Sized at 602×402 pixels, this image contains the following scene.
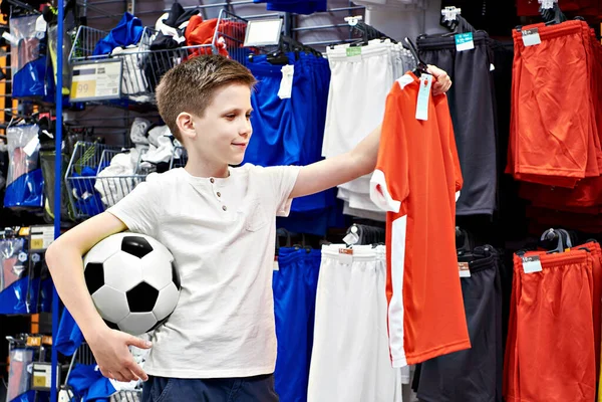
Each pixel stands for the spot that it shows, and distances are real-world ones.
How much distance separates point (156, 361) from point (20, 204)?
9.40ft

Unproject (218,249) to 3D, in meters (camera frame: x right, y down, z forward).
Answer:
(-0.21, 0.12, 1.92)

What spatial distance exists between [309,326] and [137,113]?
2.04m

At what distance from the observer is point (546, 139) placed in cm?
303

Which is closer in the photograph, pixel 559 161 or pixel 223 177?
pixel 223 177

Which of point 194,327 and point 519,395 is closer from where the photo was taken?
point 194,327

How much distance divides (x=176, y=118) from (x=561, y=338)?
1759mm

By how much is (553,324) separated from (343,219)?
119 centimetres

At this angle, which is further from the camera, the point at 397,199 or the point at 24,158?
the point at 24,158

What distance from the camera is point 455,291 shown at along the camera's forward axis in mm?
2188

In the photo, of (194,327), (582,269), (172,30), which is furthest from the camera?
(172,30)

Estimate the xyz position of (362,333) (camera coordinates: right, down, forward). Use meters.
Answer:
(0.26, 0.55, 3.15)

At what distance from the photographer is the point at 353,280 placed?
3.21 meters

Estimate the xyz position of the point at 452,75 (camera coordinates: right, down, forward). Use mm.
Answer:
(647, -535, 3207)

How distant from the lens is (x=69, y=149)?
430cm

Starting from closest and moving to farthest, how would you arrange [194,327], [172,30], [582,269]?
[194,327] → [582,269] → [172,30]

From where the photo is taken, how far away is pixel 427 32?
138 inches

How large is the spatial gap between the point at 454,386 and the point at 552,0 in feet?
5.32

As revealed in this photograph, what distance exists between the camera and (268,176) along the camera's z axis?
6.81 ft

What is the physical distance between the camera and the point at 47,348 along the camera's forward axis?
4445 millimetres

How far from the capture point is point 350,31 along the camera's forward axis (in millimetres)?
4117

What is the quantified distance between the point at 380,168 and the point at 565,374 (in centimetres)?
143

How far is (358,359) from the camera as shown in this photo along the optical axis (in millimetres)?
3115
